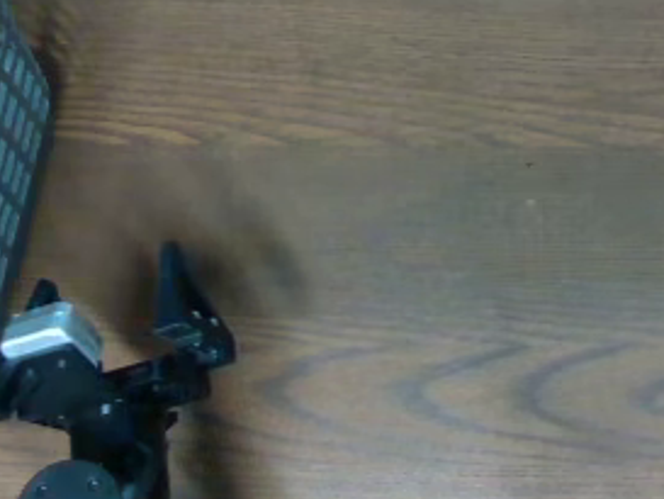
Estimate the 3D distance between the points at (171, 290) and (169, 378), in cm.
5.6
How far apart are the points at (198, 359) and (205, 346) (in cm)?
2.4
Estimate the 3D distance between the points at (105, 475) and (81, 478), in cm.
1.3
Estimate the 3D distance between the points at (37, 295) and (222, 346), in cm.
13.3
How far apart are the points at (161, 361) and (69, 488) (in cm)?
10.5
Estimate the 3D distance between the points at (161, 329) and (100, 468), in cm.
10.7
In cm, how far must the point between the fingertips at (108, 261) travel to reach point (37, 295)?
5.0
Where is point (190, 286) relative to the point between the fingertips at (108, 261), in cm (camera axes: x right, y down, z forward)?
5.8, 1.5, -1.2
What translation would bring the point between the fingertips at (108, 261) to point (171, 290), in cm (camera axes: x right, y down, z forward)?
5.6, 1.6, -4.7
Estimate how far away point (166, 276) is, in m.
0.706
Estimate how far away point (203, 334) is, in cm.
69.4
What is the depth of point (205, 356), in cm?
71.6
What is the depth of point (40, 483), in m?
0.590
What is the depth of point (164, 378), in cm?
67.4
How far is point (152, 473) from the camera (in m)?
0.673
